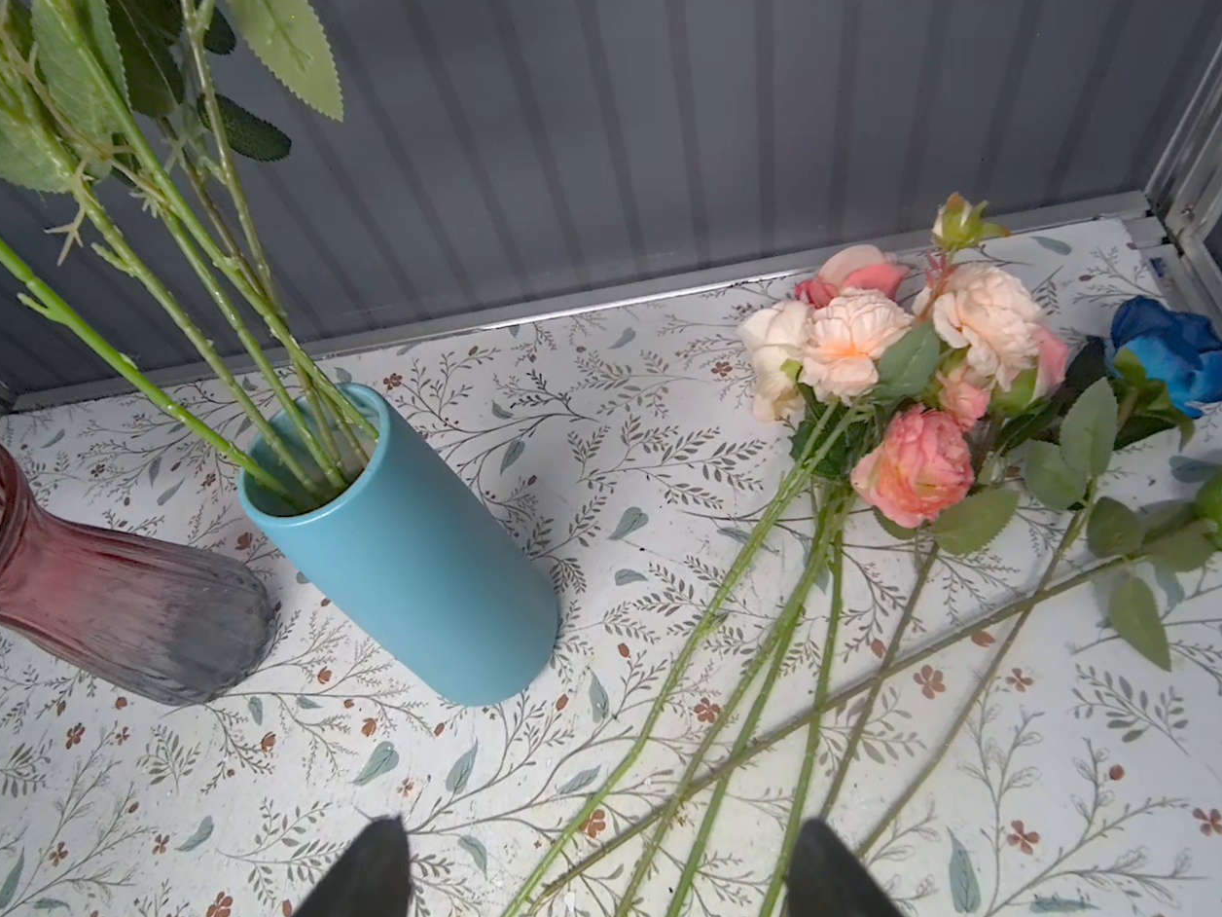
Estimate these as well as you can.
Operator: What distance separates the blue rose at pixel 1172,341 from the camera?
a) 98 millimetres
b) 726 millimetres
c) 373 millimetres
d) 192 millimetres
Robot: c)
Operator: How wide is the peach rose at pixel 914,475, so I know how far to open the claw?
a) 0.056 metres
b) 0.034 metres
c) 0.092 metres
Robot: a)
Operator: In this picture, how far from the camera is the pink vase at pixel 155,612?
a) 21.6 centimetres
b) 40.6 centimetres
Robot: b)
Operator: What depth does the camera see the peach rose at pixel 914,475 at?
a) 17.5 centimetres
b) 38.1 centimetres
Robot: b)
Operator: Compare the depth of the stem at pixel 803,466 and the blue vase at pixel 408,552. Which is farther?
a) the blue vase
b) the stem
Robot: b)
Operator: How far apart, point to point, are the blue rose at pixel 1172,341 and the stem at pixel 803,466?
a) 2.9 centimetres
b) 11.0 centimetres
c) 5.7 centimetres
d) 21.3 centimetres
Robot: d)
